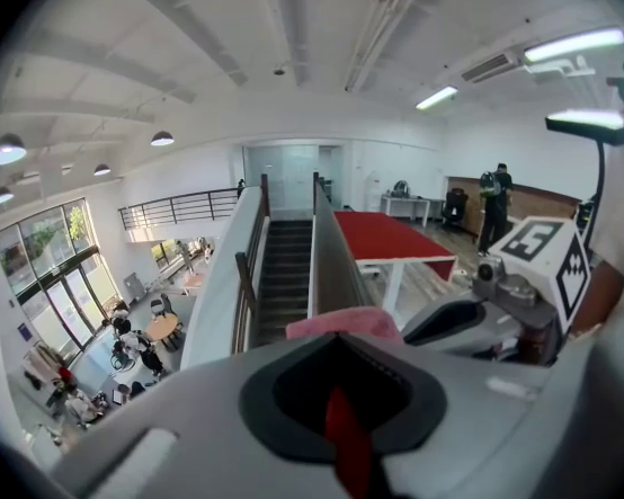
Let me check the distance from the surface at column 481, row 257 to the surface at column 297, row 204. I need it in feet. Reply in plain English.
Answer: Close to 15.5 feet.
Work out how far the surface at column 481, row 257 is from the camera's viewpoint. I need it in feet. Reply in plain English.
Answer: Approximately 6.1 feet.
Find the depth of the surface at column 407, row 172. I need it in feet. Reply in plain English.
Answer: 11.8 feet from the camera.
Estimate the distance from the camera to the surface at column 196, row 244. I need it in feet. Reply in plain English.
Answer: Its depth is about 24.6 feet.
